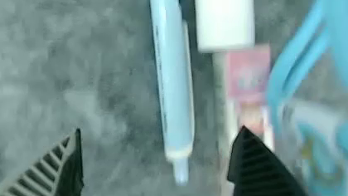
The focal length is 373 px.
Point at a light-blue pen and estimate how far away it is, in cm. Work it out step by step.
Position in the image: (168, 43)
Opposite edges: (153, 40), (187, 36)
Span in pixels = sqrt((187 - 153)^2 + (40 - 36)^2) = 34 px
Real span: about 1.3 cm
Depth = focal length * real span / span in pixels = 373 * 1.3 / 34 = 14.3 cm
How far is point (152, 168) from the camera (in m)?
0.142
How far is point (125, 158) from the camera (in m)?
0.140
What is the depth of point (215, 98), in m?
0.142
